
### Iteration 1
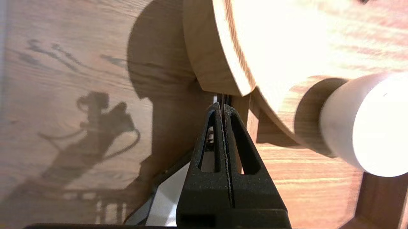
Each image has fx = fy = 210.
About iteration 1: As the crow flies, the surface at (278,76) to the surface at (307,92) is 41 millimeters.
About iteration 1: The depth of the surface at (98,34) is 730 millimeters.

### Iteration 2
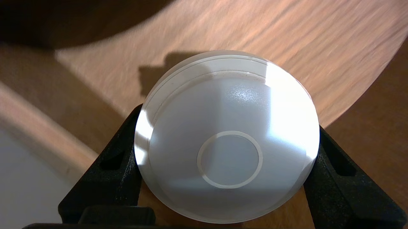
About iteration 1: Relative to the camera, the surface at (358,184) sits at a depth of 363 millimeters.

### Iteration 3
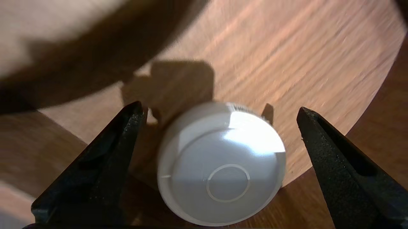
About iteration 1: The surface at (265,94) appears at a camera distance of 196 millimeters.

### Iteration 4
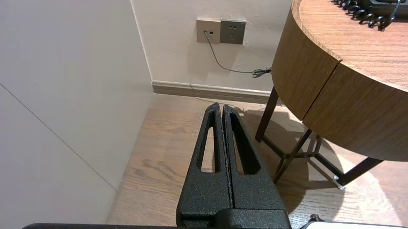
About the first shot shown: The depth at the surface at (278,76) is 199 millimeters.
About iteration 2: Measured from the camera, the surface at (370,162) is 153 millimeters away.
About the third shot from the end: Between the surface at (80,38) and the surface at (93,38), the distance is 10 millimeters.
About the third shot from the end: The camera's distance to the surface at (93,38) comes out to 161 millimeters.
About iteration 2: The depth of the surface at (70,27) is 157 millimeters.
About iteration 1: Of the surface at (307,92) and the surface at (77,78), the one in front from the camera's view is the surface at (307,92).
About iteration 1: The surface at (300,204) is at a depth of 340 millimeters.
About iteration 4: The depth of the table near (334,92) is 334 millimeters.
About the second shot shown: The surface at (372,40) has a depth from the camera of 176 millimeters.
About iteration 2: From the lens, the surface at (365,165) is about 153 millimeters away.
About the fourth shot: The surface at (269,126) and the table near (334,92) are 693 millimeters apart.
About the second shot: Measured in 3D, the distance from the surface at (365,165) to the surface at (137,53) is 195 millimeters.
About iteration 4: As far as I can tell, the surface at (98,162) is 637 millimeters from the camera.
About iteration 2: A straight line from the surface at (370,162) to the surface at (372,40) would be 104 millimeters long.
